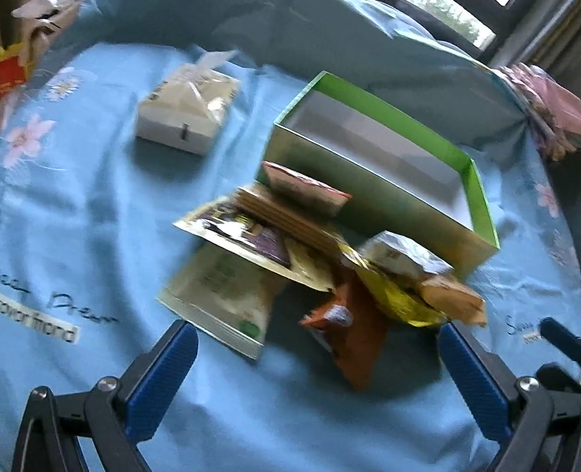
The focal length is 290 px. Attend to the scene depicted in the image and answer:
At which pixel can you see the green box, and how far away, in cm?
[415, 220], 26.4 cm

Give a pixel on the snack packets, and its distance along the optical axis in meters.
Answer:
[321, 262], 0.234 meters

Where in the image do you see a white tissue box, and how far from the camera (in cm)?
(187, 109), 25.4 cm

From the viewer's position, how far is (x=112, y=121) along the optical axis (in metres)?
0.27

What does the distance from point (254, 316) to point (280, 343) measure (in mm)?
31

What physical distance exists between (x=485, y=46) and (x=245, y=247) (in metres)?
1.67

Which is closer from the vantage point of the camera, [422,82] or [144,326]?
[144,326]

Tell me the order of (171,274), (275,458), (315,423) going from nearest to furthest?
(275,458)
(315,423)
(171,274)

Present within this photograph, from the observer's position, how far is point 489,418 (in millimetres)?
56

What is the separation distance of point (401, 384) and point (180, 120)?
32.0 cm

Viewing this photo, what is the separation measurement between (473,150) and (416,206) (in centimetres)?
46.7

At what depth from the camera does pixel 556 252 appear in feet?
1.64

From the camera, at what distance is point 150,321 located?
0.18 meters

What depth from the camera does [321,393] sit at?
18.7cm

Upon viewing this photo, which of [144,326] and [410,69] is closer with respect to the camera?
[144,326]

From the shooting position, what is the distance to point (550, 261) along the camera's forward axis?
483mm

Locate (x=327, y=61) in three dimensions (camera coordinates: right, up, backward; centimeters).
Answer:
(6.5, 34.9, -49.7)

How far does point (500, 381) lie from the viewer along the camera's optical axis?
0.191 ft

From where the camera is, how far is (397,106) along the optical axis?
543mm

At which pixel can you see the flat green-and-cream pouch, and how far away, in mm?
[222, 300], 198 mm

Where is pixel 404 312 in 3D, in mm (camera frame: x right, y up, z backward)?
(81, -55, -189)

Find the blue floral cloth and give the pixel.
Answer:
(85,225)
